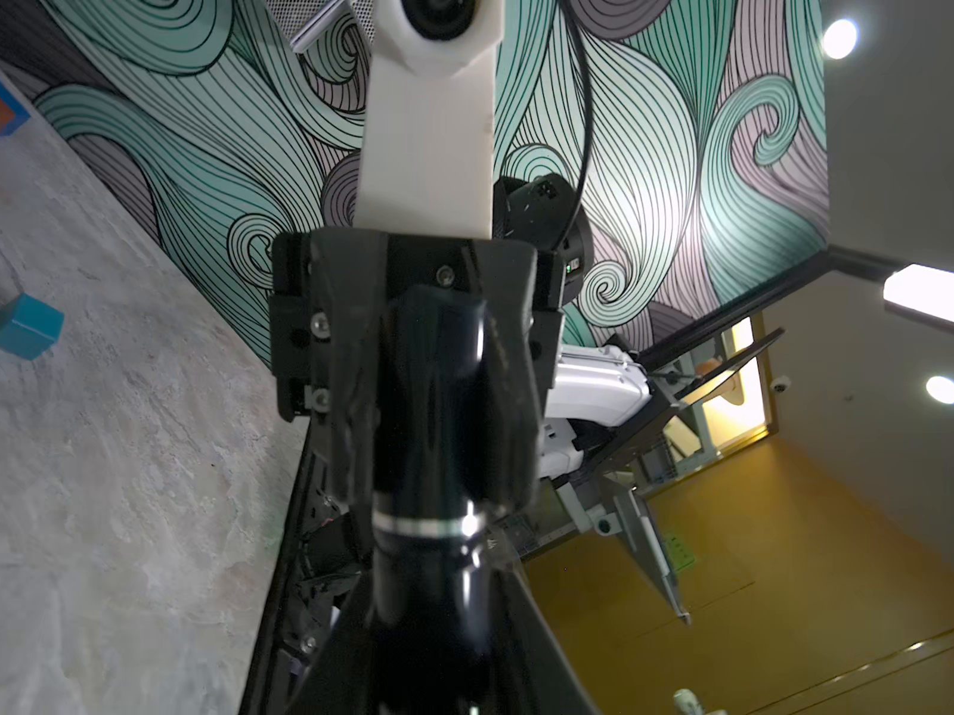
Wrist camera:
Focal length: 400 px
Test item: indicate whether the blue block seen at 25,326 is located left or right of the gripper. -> Left.
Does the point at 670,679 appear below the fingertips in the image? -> Yes.
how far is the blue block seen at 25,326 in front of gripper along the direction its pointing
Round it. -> 21 cm.
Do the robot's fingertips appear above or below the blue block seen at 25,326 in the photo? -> Below.
